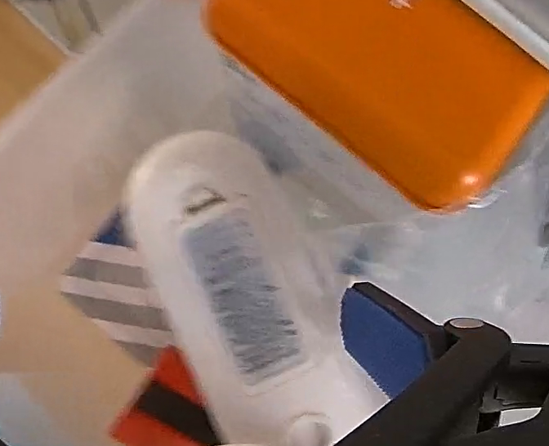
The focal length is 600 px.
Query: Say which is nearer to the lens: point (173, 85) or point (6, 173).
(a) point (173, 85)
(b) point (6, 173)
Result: (b)
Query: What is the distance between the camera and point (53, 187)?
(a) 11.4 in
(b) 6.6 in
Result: (b)
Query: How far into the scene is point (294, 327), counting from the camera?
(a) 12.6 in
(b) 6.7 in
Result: (b)
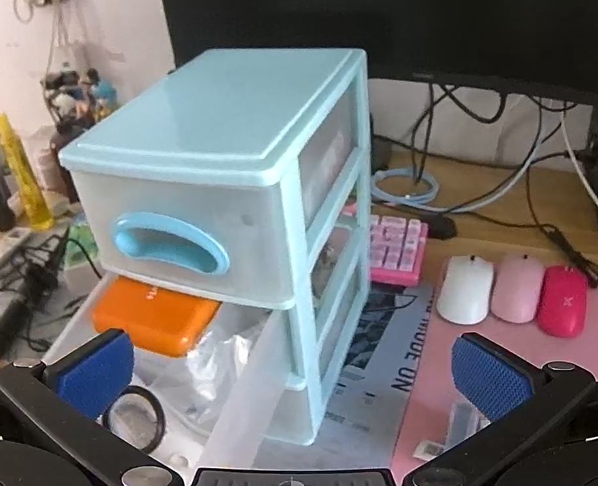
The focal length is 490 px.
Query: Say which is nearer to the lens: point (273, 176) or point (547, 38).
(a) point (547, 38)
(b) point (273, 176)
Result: (b)
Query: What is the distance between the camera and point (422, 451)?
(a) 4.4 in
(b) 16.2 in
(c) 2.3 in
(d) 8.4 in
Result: (b)
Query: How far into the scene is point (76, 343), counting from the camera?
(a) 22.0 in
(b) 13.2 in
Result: (b)
